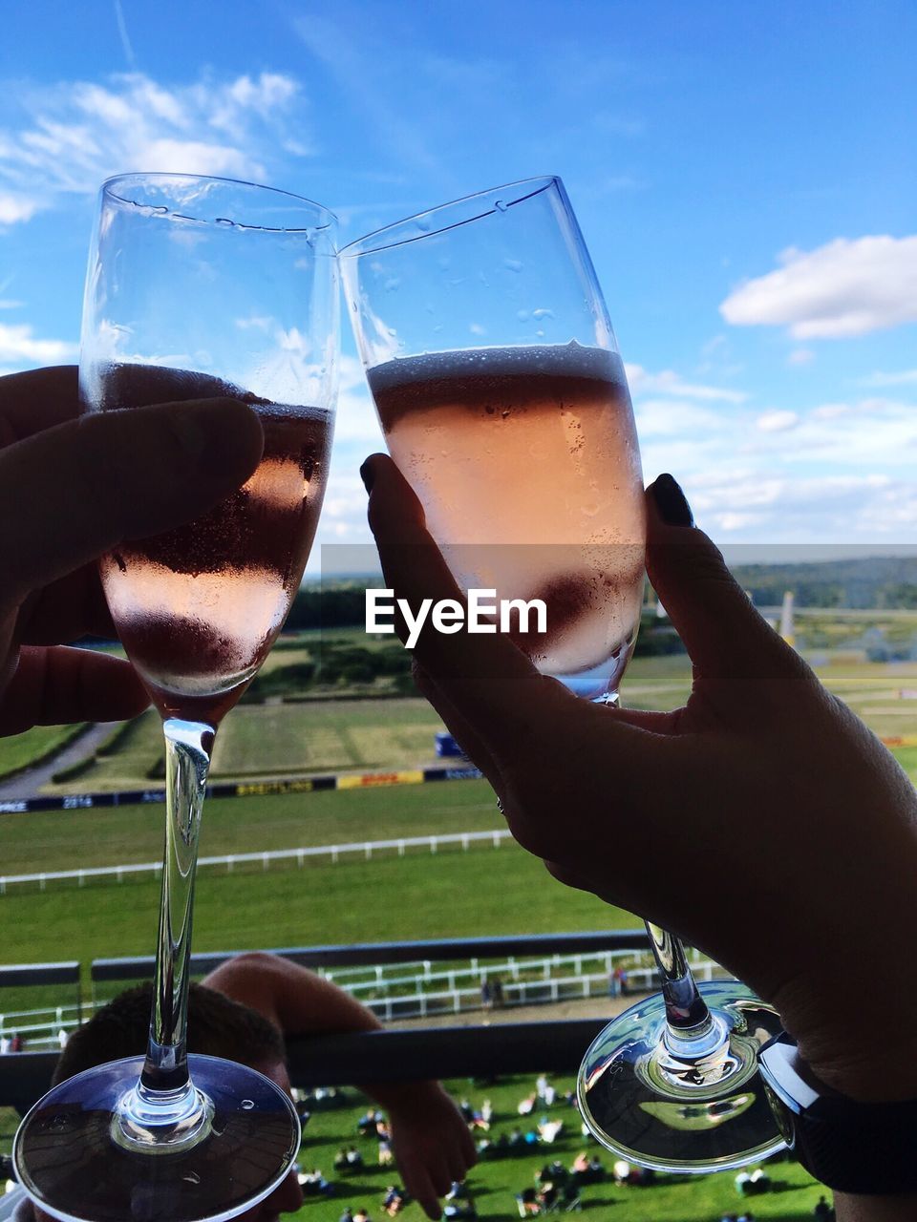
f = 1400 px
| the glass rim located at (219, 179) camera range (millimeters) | 302 |
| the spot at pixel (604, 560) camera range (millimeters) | 298 |
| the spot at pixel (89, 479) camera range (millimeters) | 269 |
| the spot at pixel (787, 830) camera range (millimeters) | 272 |
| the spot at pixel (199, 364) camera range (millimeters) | 284 |
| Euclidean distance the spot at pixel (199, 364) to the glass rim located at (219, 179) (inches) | 1.8 |
